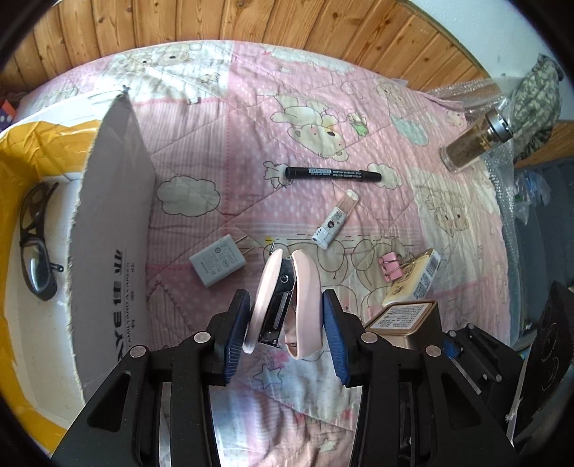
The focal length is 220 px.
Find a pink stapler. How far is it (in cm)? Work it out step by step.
Position in the image: (287, 295)
Edges: (255, 299), (321, 307)
Size in the image = √((321 − 255)² + (307 − 299)²) = 66 px
True size ≈ 3.3 cm
Distance from the camera = focal length × true size / size in the image = 220 × 3.3 / 66 = 11.0 cm
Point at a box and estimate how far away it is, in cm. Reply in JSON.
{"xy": [102, 166], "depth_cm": 8.8}
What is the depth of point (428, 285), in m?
0.195
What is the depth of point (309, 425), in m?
0.171
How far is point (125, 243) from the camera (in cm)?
12.8
